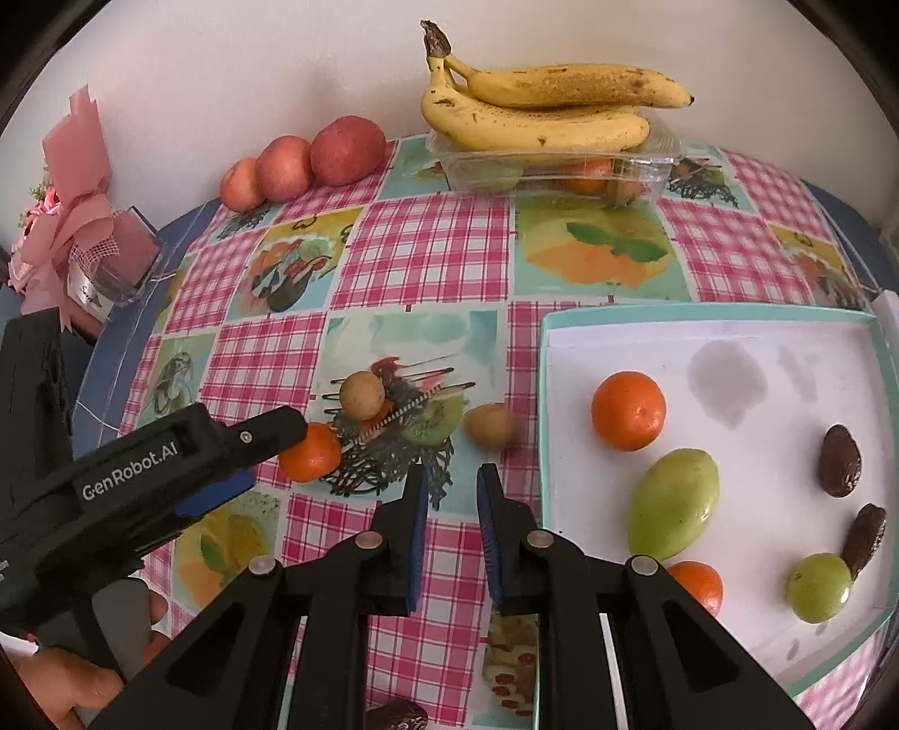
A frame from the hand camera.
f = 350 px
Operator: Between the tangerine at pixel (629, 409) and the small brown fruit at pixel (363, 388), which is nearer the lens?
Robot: The tangerine
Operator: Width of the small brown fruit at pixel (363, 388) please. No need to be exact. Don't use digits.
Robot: Twenty-five millimetres
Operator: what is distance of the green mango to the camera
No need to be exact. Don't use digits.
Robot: One hundred nine millimetres
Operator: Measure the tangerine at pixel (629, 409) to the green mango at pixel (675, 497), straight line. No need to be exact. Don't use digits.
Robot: Forty-two millimetres
